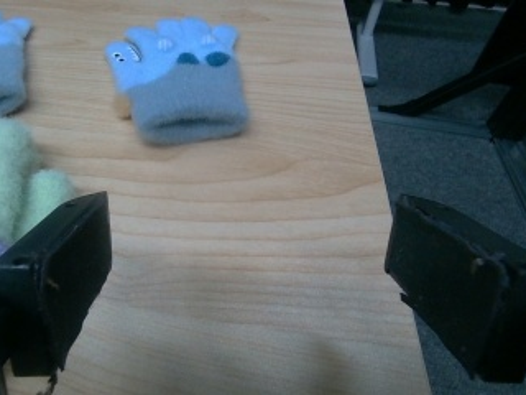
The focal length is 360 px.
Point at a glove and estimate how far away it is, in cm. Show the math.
Position in the image: (176, 74)
Edge pixels: (117, 89), (239, 72)
Size in pixels = √((239 - 117)² + (89 - 72)²) = 123 px
True size ≈ 6.9 cm
Depth = focal length × true size / size in pixels = 360 × 6.9 / 123 = 20.2 cm
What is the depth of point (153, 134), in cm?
16.6
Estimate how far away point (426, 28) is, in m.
1.626
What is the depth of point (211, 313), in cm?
12.3
